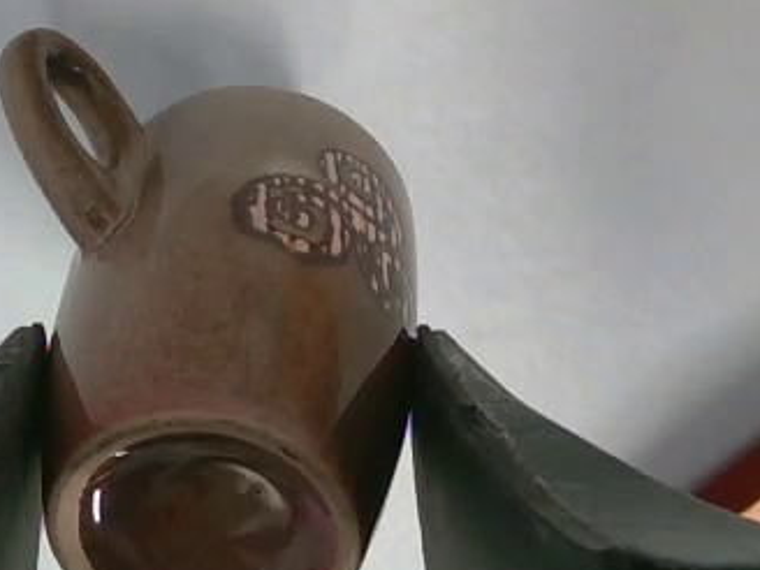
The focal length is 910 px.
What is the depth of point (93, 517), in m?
0.114
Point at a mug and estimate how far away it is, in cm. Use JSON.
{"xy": [235, 376], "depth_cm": 10.9}
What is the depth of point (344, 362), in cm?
11.8
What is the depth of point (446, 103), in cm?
21.1
